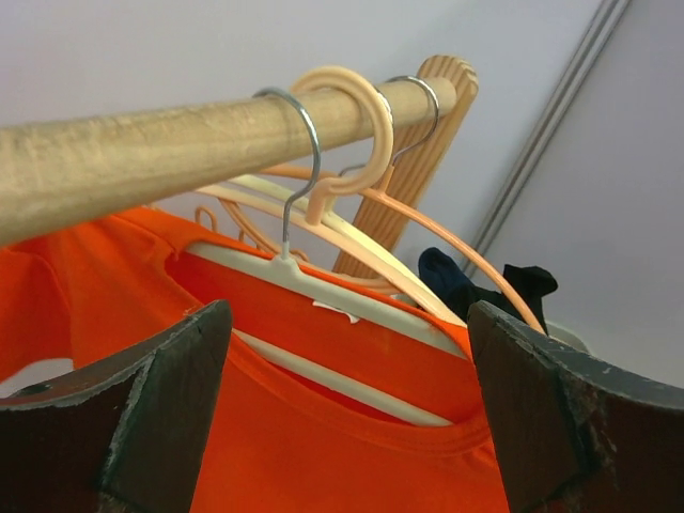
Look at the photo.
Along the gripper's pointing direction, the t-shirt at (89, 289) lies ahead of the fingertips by 6.5 centimeters.
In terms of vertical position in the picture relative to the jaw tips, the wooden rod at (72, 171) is further up.
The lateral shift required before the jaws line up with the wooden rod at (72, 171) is 7.0 centimeters left.
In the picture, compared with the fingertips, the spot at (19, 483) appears lower.
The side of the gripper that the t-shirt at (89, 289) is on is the left.
